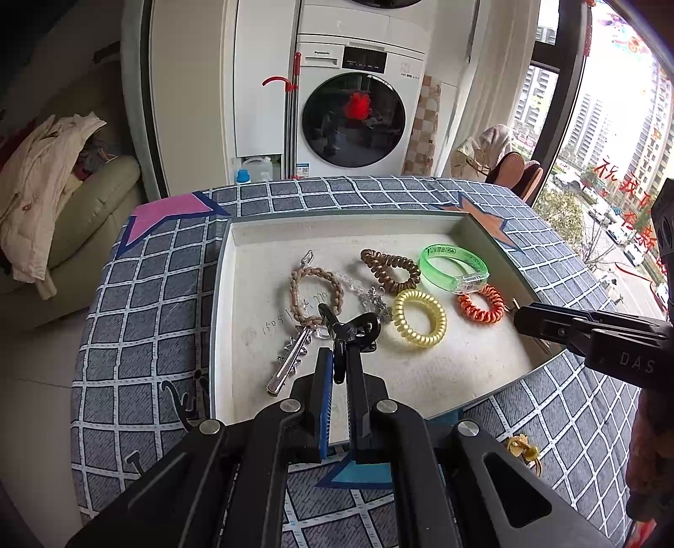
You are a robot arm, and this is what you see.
**Please report the distance between the lens and the desk at pixel (147,295). (Unit: m) A rough figure will do. Tell me briefly.**
Maybe 0.21m.

**I need to know: is the surface at (442,243) nearer the camera than the surface at (479,186) is? (yes/no)**
Yes.

**camera distance: the surface at (521,382) less than the surface at (361,188)? (yes/no)**
Yes.

**Distance of the shallow tray at pixel (223,295) from the lens (m)? A rough figure will do. Tell me briefly.**
I'd estimate 0.19m.

**Is the surface at (165,220) or the surface at (284,175) the nearer one? Tell me briefly.**
That would be the surface at (165,220).

**Estimate how far from the lens the surface at (425,382) is. (Unit: m) A rough figure will do. Tell me briefly.**
Maybe 0.18m.

